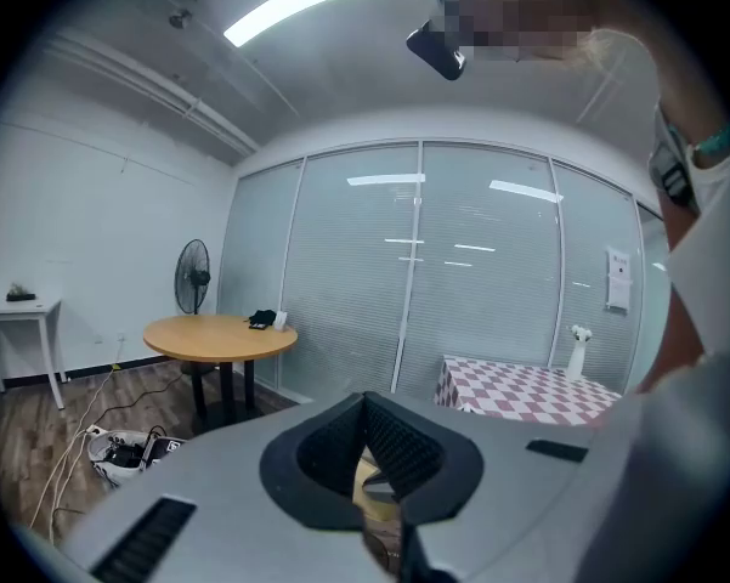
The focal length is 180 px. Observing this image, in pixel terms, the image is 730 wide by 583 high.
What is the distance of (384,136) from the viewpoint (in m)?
1.315

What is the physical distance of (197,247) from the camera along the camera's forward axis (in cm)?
147.2

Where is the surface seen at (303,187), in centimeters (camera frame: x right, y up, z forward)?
(-57.2, 97.7, 153.6)

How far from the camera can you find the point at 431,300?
1.179m

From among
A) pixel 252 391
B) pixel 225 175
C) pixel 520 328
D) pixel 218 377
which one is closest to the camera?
pixel 520 328

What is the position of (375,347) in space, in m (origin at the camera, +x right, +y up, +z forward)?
(0.079, -0.406, 1.274)

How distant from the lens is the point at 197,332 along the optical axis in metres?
0.819

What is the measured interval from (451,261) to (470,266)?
132mm

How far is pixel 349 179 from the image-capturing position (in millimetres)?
1395

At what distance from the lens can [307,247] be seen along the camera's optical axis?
4.864 feet

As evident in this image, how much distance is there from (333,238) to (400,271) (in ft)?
1.937

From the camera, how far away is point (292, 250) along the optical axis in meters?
1.532

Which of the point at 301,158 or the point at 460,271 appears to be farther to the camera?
the point at 301,158

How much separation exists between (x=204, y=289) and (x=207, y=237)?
649 millimetres

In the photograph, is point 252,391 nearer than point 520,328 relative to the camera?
No

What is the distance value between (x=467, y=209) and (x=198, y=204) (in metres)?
2.732

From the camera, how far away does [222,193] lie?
5.963ft

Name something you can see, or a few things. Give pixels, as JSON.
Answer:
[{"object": "container", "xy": [368, 480]}]
